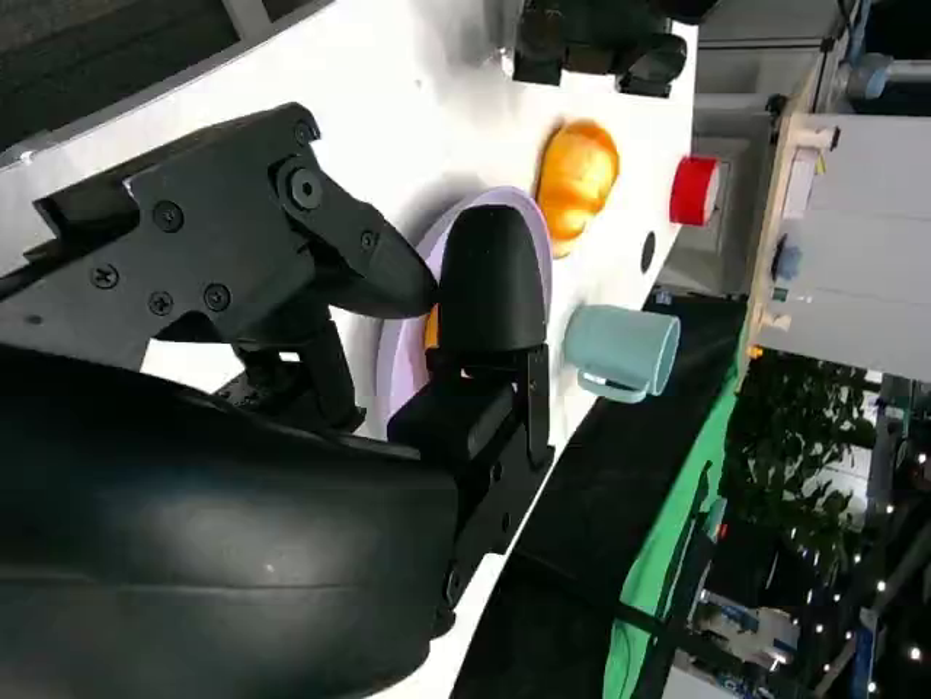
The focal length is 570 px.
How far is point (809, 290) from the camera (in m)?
2.353
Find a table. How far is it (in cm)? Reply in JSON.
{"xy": [640, 163], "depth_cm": 63.6}
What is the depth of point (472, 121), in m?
0.329
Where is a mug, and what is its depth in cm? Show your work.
Position in the image: (621, 350)
Opposite edges: (563, 345), (673, 363)
Apparent size = √((673 − 563)² + (363 − 345)²) = 111 px
True size ≈ 11.3 cm
Depth = focal length × true size ÷ apparent size = 570 × 11.3 ÷ 111 = 58.0 cm
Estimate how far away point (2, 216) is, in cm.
14.9
